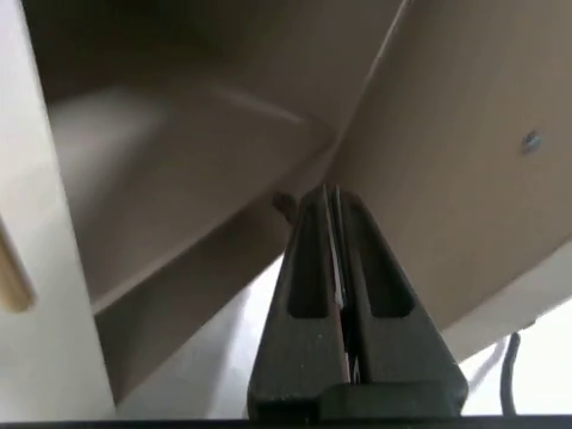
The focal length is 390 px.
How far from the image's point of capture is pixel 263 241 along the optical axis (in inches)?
28.92

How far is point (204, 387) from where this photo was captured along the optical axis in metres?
0.663

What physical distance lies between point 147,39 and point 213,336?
0.511 m

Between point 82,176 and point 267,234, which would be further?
point 267,234

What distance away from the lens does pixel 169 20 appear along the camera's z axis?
2.020 ft

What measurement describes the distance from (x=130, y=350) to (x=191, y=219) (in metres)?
0.274

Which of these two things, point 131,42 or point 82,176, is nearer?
point 82,176

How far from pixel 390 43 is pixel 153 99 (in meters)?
0.295

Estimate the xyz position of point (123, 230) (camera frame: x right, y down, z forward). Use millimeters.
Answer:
(-146, 14, 356)

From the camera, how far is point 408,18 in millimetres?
407

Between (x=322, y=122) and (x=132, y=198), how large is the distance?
0.908ft

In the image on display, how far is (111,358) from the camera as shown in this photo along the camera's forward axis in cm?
53.1

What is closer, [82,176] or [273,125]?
[82,176]

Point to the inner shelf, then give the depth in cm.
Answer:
(174,178), 41.6 cm

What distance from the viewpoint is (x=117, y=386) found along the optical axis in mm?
512

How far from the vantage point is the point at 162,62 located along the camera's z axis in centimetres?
56.0

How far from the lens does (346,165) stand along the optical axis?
499 millimetres

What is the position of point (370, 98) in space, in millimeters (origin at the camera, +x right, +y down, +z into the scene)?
(102, -142, 471)
